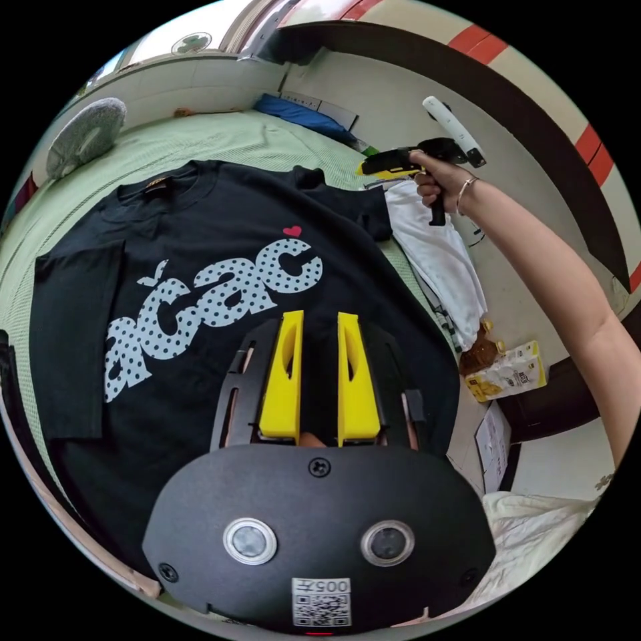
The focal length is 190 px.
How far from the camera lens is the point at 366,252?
0.254 m

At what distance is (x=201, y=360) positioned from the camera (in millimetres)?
151

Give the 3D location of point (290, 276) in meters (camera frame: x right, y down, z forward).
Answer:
(-0.039, -0.058, 0.218)

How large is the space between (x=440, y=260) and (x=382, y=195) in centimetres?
18.2

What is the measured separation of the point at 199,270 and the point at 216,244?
1.65 inches

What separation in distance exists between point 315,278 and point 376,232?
17.1 cm

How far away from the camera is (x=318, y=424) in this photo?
168 mm

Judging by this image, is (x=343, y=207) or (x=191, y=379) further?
(x=343, y=207)

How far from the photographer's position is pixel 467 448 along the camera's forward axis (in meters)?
0.962

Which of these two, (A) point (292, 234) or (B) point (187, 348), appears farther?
(A) point (292, 234)

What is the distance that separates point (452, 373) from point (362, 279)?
0.713 ft

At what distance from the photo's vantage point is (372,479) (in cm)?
4.3

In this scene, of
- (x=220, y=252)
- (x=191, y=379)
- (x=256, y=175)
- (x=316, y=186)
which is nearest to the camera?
(x=191, y=379)

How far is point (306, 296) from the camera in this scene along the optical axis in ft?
0.709

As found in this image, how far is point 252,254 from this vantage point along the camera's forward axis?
0.211m

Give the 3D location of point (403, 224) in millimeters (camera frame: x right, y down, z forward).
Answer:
(165, -205, 331)

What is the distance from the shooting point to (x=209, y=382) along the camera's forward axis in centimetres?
14.8

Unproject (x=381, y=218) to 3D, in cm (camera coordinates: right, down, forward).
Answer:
(11.3, -20.7, 31.8)

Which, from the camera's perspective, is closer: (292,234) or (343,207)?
(292,234)

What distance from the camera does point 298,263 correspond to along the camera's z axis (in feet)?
0.748

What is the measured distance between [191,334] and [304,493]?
6.70 inches

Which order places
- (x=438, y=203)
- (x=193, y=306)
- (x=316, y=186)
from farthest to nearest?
(x=316, y=186) → (x=438, y=203) → (x=193, y=306)

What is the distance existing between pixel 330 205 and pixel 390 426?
1.066ft
